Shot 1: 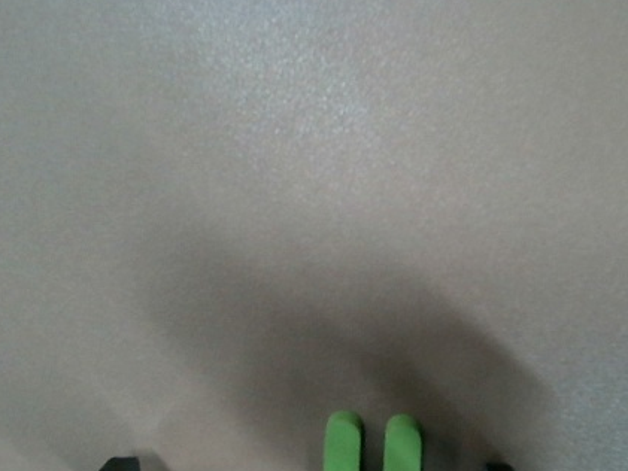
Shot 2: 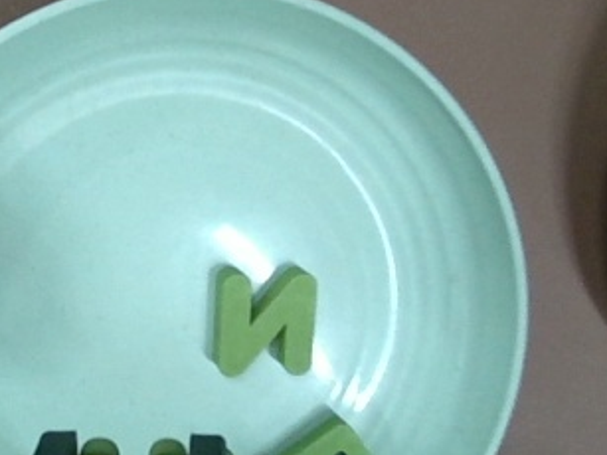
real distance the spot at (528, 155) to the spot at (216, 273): 0.111 meters
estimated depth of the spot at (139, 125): 0.216 meters
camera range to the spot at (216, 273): 0.231 meters
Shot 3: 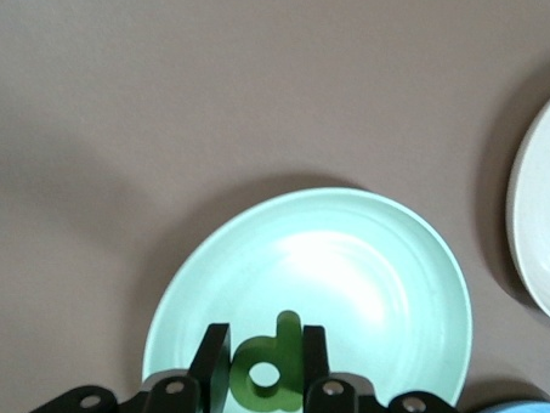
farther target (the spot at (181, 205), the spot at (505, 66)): the spot at (505, 66)
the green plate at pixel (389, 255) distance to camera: 0.293 meters
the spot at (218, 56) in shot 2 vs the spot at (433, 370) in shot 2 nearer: the spot at (218, 56) in shot 2
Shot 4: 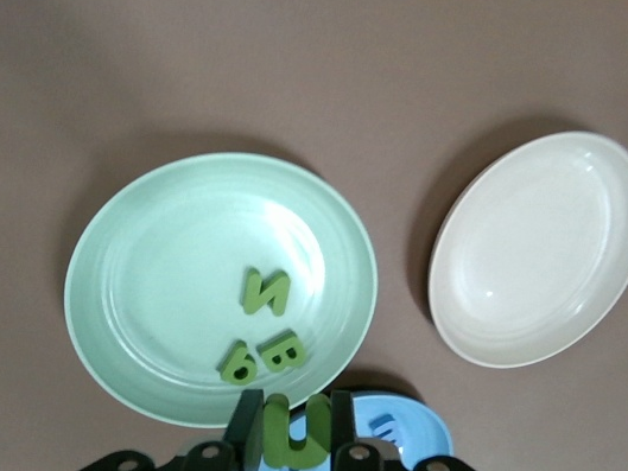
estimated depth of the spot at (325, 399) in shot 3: 0.115 meters
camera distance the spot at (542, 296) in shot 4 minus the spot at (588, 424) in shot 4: -0.092 meters
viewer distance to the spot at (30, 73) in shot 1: 0.150 meters
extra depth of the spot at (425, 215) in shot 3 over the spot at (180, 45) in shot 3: 0.055 meters
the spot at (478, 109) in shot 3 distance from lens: 0.302 meters
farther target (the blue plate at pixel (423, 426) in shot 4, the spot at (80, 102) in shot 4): the blue plate at pixel (423, 426) in shot 4
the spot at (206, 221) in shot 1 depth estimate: 0.145 meters
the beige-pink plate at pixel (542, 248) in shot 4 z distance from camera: 0.377 meters
